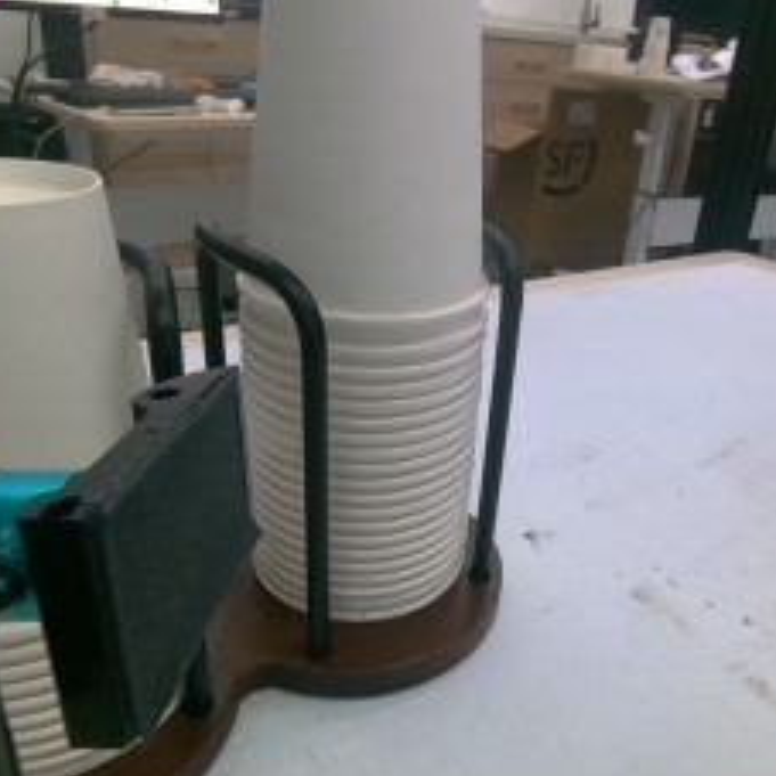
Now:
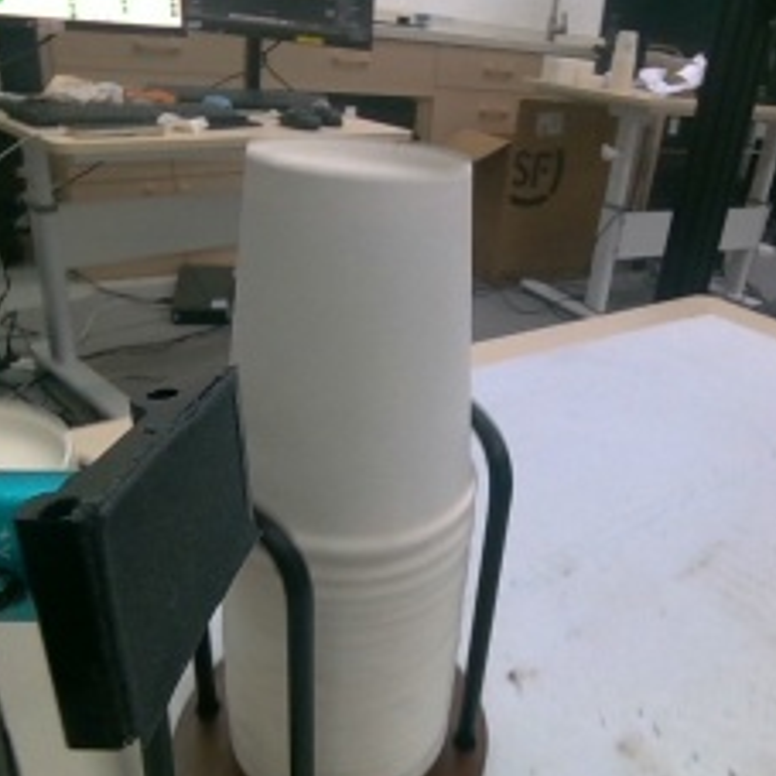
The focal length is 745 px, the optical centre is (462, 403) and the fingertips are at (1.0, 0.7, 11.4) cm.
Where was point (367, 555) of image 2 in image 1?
[380, 332]
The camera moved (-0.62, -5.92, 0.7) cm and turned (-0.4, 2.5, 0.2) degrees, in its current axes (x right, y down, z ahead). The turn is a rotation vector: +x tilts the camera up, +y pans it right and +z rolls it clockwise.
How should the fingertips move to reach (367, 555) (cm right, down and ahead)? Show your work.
Same point in image 1: (380, 332)
Lens distortion: small
With the camera's turn undone = (380, 332) rotated by (0.4, -2.5, -0.2) degrees = (347, 327)
Parallax in y = 327 - 555 = -228 px
Pixels from centre = 327 - 403 = -76 px
Depth = (focal length × move down - pixels from centre × move ahead) / parallax = (745 × (-5.92) - (-76) × 0.7) / (-228) = (-4410.4 - (-53.2)) / (-228) = -4357.2 / (-228) = 19.1 cm
Right of the camera = (x - centre x) × depth / focal length = (367 - 462) × 19.1 / 745 = -2.4 cm
Down from the camera = (y - centre y) × depth / focal length = (555 - 403) × 19.1 / 745 = 3.9 cm
From the fingertips = (right, down, depth) - fingertips = (-2.4, 3.9, 19.1) - (1.0, 0.7, 11.4) = (-3.4, 3.2, 7.7) cm
If I closed now, would that point be between the fingertips? no
